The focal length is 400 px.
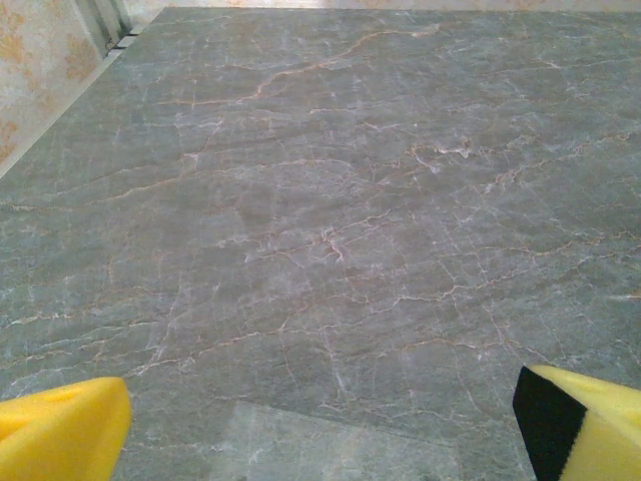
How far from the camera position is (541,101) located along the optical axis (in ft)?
0.91

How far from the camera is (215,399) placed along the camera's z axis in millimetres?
161

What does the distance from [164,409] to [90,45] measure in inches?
16.90

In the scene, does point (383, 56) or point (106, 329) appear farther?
point (383, 56)

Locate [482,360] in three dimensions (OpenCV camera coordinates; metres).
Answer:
(0.070, 0.050, 0.165)

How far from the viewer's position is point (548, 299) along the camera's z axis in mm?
181

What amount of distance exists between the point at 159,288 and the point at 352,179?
12.4 centimetres

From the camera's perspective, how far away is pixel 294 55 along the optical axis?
339 millimetres

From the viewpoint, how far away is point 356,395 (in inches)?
6.27

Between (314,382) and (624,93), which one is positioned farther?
(624,93)

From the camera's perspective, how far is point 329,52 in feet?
1.11

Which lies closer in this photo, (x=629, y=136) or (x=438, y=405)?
(x=438, y=405)

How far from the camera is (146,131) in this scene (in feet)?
0.92

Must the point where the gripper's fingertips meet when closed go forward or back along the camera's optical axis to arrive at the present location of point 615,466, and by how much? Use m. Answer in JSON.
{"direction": "back", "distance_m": 0.031}

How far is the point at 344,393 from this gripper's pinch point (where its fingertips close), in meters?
0.07

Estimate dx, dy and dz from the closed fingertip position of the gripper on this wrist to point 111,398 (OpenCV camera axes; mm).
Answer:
(-47, 1, -5)

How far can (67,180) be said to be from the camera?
25.2 cm

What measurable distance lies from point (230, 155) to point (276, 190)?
0.05 m

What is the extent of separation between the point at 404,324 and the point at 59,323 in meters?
0.16

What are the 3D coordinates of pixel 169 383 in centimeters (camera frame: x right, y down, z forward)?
(-6.2, 6.0, 16.6)

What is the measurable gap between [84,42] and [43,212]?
0.918ft

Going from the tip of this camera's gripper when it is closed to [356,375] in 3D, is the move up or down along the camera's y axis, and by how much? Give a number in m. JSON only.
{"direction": "down", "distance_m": 0.021}

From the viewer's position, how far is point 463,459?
14.2 centimetres

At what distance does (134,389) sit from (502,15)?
423 millimetres

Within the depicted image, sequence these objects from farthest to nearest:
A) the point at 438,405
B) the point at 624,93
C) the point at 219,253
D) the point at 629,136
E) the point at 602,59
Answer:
the point at 602,59 > the point at 624,93 > the point at 629,136 > the point at 219,253 > the point at 438,405

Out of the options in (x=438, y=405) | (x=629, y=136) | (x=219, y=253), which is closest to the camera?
(x=438, y=405)

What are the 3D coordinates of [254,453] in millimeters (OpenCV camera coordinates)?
(-23, 80, 148)
